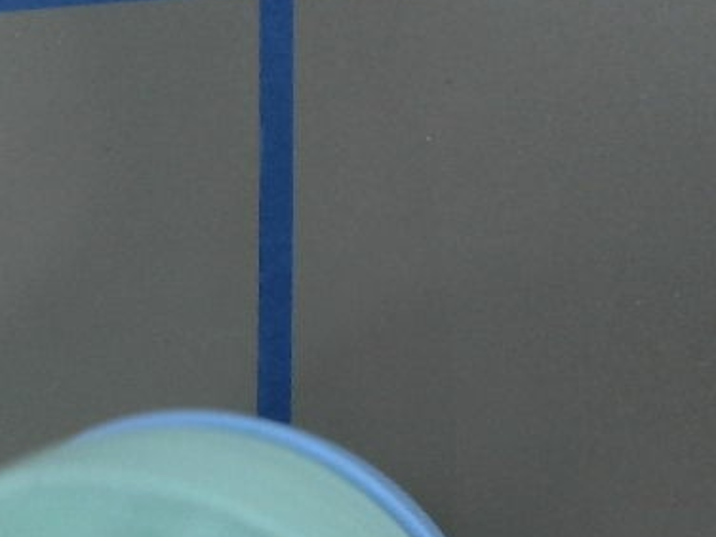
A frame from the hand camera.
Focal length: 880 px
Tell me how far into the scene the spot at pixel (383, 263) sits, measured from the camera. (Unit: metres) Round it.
0.24 m
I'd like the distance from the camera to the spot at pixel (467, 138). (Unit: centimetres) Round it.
23 cm
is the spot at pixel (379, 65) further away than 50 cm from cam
no
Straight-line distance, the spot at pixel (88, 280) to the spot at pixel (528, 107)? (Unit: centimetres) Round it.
14 cm
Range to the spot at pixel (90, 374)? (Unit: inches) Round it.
10 in
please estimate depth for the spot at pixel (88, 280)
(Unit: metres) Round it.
0.26 m
